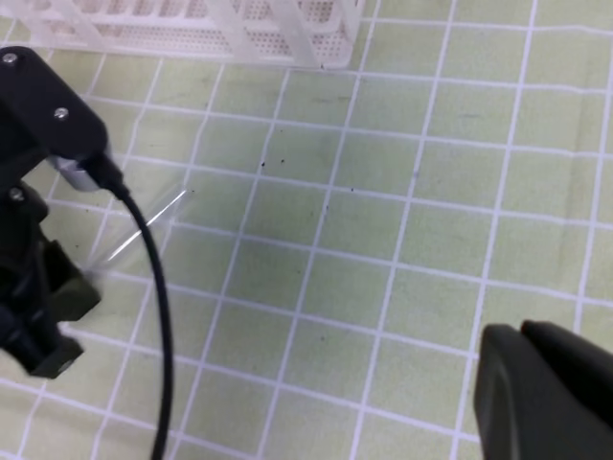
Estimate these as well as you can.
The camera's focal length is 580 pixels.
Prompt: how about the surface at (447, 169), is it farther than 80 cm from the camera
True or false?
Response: false

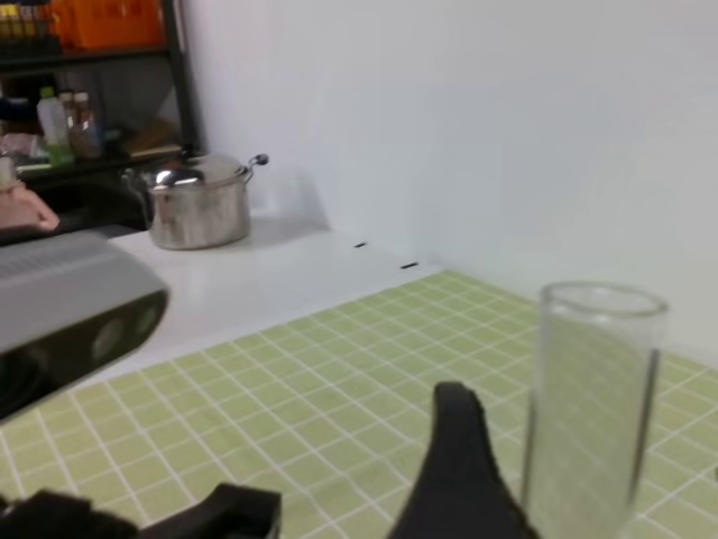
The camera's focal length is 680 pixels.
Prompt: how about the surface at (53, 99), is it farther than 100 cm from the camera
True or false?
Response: true

